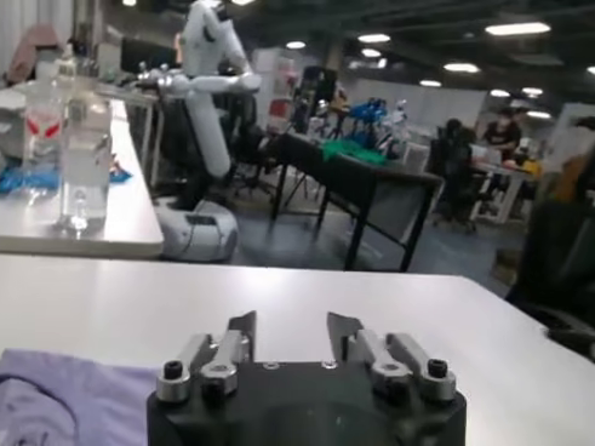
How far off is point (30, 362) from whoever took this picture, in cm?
30.7 centimeters.
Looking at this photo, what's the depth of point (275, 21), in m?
6.465 meters.
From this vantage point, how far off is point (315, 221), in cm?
371.9 centimeters.
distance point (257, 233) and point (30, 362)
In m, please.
2.786 meters.
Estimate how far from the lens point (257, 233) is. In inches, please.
121.7 inches.
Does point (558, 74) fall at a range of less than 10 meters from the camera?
Yes.
